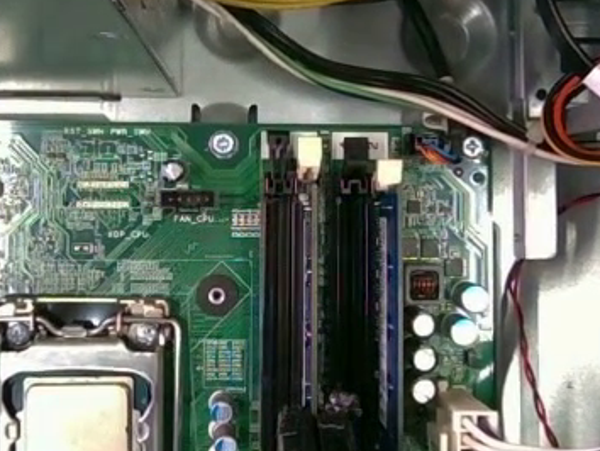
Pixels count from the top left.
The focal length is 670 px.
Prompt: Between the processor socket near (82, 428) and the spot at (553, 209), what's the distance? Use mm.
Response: 151

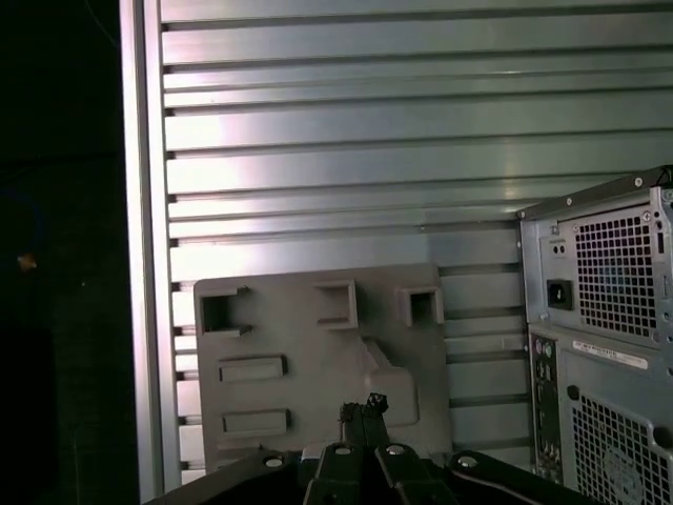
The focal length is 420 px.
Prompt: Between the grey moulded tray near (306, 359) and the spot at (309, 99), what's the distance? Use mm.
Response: 234

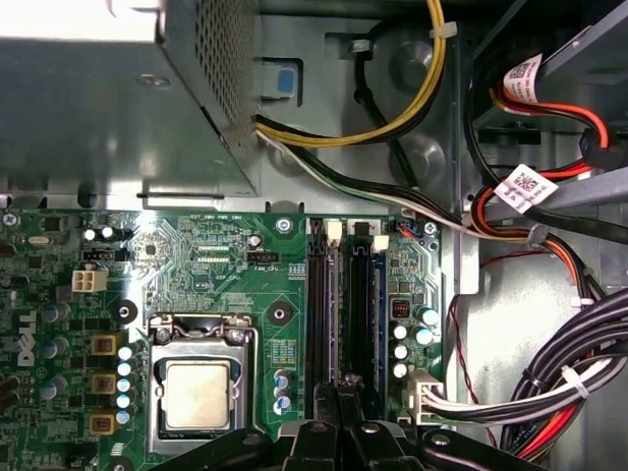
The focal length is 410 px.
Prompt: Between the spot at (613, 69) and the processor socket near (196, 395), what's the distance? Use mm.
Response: 215

